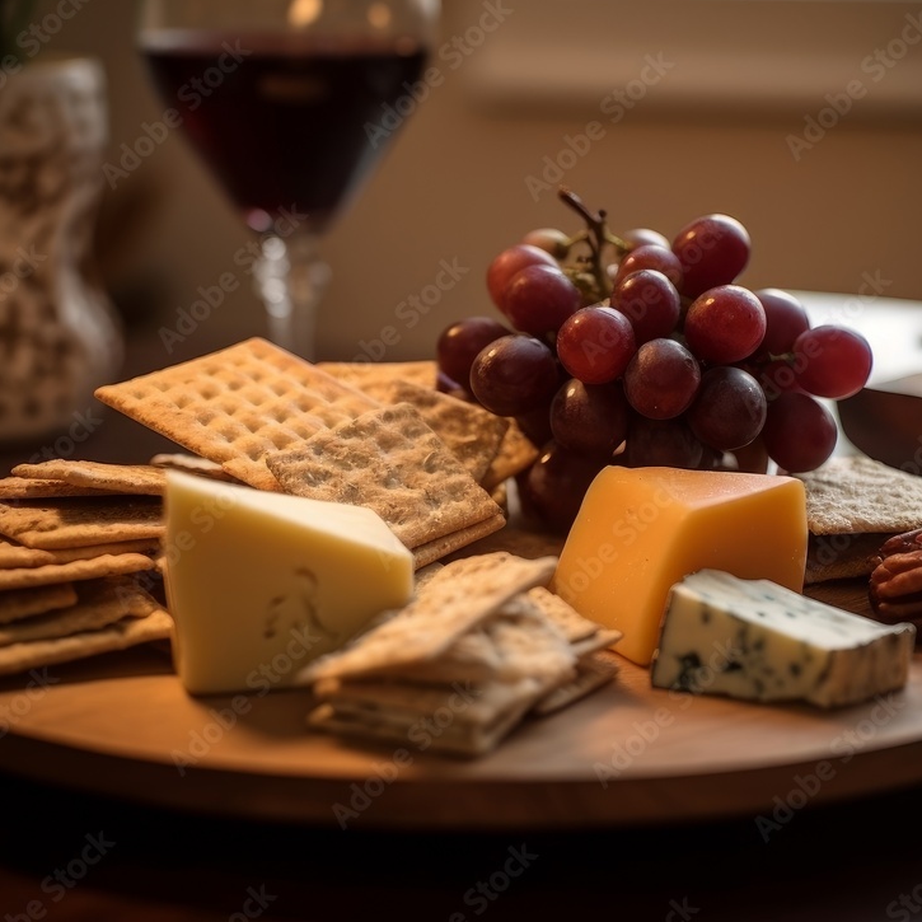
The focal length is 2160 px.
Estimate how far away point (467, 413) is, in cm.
58.7
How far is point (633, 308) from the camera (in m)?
0.56
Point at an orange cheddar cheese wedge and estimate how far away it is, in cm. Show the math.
Pixel: (675, 543)
Opposite edges: (556, 576), (805, 502)
Span in pixels = sqrt((805 - 556)^2 + (576 - 502)^2) = 260 px
Actual span ≈ 6.4 cm
Distance = focal length * actual span / span in pixels = 2160 * 6.4 / 260 = 53.2 cm
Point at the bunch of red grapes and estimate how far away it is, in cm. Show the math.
Pixel: (650, 359)
Opposite edges: (440, 340), (867, 374)
Span in pixels = sqrt((867 - 440)^2 + (374 - 340)^2) = 428 px
Actual span ≈ 11.4 cm
Distance = focal length * actual span / span in pixels = 2160 * 11.4 / 428 = 57.5 cm
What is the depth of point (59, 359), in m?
0.75
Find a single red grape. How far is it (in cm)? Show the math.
Pixel: (514, 375)
Opposite edges: (472, 388), (557, 364)
Span in pixels = sqrt((557 - 472)^2 + (388 - 364)^2) = 88 px
Actual span ≈ 2.3 cm
Distance = focal length * actual span / span in pixels = 2160 * 2.3 / 88 = 56.5 cm
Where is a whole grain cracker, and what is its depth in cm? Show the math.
Pixel: (238, 405)
Opposite edges: (96, 394), (375, 405)
Span in pixels = sqrt((375 - 96)^2 + (405 - 394)^2) = 279 px
Actual span ≈ 7.4 cm
Distance = focal length * actual span / span in pixels = 2160 * 7.4 / 279 = 57.3 cm
